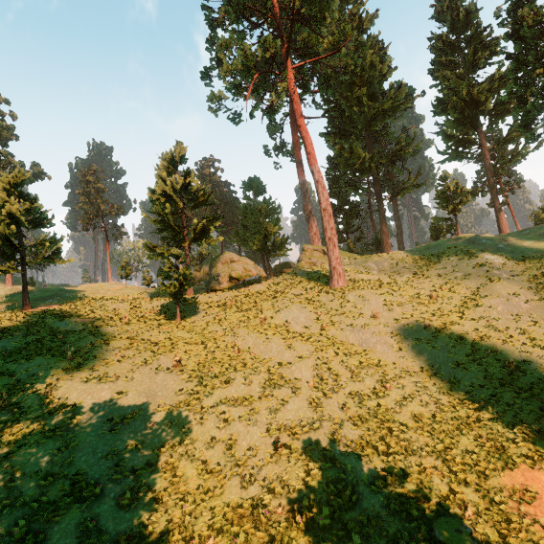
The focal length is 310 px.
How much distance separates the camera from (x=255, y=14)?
3358 centimetres

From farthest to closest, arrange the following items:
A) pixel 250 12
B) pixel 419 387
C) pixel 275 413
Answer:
pixel 250 12
pixel 419 387
pixel 275 413

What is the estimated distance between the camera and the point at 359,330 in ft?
73.2

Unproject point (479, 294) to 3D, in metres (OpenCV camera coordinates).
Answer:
(16.87, 1.79, 25.01)

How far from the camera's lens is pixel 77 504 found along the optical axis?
36.1ft

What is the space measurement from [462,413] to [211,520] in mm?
13088

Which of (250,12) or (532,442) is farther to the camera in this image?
(250,12)

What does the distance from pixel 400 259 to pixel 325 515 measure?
94.4ft

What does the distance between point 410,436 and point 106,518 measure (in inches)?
501

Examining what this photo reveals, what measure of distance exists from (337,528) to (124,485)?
26.7ft

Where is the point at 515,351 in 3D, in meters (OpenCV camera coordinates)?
(15.22, 4.90, 19.34)

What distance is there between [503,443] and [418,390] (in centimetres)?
423

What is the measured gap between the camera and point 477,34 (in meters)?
43.9

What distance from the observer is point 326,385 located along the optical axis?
17802 millimetres

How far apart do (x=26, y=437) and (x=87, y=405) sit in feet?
8.19

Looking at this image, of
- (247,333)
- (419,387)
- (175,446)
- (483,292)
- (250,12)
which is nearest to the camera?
(175,446)

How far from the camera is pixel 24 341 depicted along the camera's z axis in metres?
21.3

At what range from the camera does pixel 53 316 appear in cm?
2631

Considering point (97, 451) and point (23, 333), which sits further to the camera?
point (23, 333)

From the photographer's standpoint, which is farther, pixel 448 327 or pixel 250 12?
pixel 250 12

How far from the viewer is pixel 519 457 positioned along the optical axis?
1327cm

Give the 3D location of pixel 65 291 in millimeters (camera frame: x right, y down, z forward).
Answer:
(-24881, 2310, 37109)

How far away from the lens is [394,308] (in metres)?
24.9
